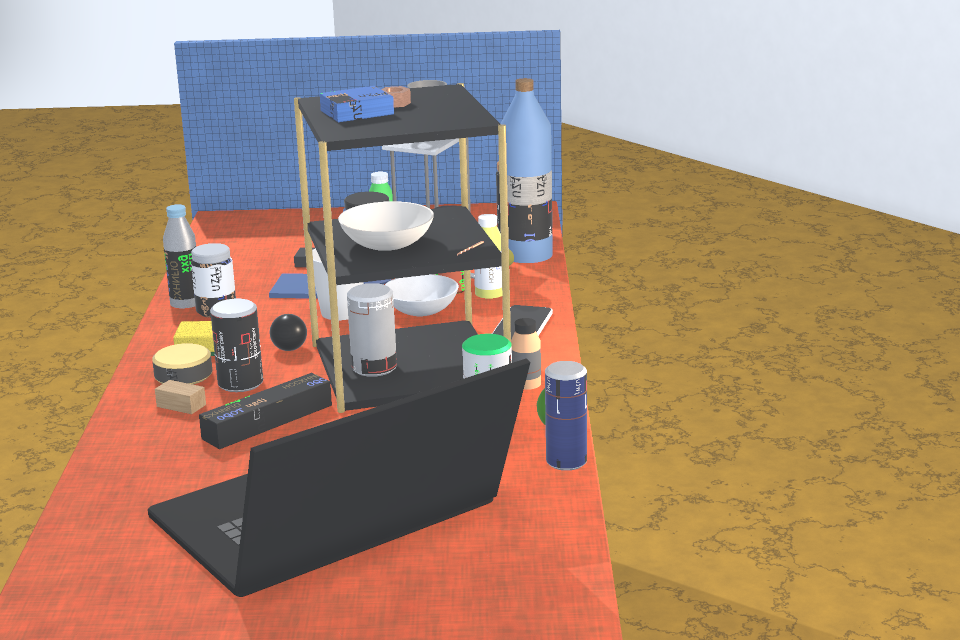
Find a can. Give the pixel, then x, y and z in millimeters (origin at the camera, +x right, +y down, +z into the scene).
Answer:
(182,363), at (-431, 63, 2285)

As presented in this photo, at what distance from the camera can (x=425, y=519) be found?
74.24 inches

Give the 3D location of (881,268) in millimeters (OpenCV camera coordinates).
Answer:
(1224, -157, 4812)

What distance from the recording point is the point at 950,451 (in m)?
3.695

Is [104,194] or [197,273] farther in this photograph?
[104,194]

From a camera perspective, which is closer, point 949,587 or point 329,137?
point 329,137

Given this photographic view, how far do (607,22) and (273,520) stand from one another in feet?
15.240

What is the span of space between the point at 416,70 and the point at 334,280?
0.919 metres

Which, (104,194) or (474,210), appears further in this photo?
(104,194)

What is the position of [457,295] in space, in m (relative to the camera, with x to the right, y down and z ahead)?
(-0.037, -0.040, 2.597)

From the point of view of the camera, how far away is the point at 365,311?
7.333 ft

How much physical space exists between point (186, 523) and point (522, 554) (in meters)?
0.409

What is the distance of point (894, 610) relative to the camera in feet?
10.129

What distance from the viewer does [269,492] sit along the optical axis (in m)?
1.677

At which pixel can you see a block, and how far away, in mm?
(180, 396), 2204 mm

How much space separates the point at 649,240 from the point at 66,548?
3435 mm

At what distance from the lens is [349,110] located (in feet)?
7.030

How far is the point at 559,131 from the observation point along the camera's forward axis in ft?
9.800

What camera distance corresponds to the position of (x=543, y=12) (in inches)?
250.73
